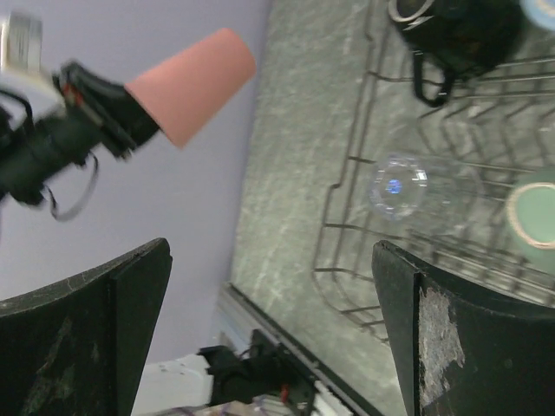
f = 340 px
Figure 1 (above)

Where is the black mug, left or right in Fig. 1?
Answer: right
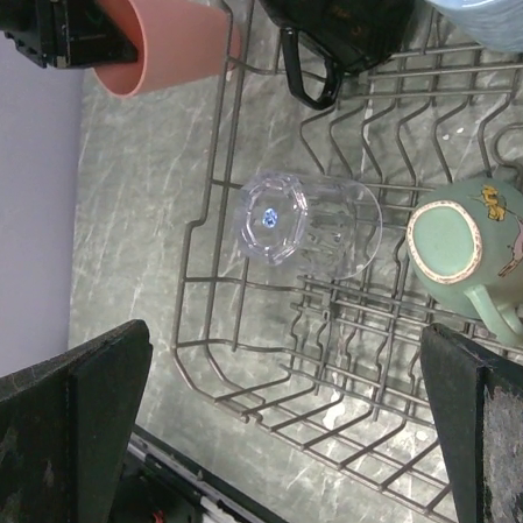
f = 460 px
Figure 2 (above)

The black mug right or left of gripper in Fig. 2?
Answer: right
